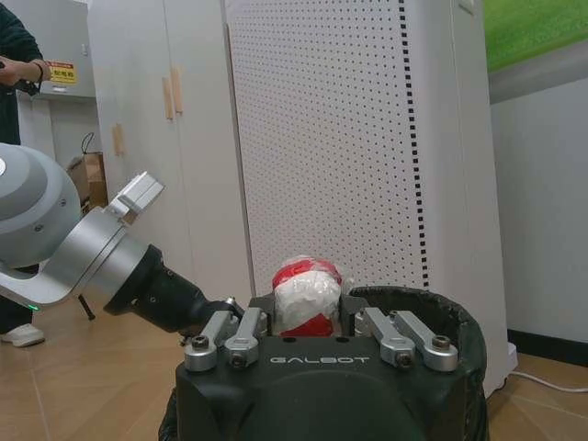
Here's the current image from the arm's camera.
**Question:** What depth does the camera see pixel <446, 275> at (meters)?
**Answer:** 0.621 m

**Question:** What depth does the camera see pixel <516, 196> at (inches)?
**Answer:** 37.8 in

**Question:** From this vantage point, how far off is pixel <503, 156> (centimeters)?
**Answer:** 97.2 cm

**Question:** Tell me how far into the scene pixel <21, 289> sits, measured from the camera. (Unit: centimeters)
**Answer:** 26.7 cm

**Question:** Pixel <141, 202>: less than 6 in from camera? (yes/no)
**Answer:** No

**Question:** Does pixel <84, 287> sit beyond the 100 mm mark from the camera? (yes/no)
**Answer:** Yes

